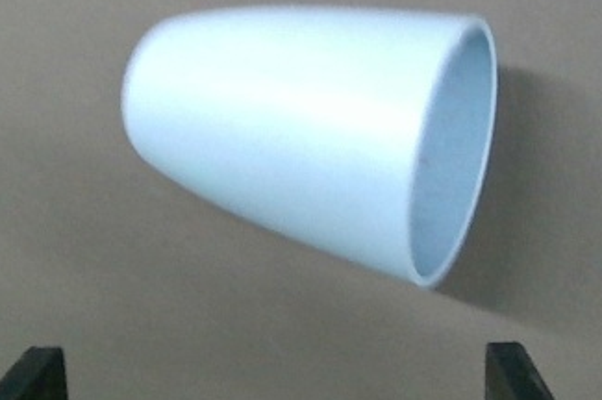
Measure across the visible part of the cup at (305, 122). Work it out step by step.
Physical size ≈ 7.5 cm
Edges: (269, 228), (346, 8)
Size in the image = sqrt((346 - 269)^2 + (228 - 8)^2) = 233 px
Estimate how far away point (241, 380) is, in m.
0.280
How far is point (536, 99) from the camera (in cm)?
24.0
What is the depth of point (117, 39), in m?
0.299
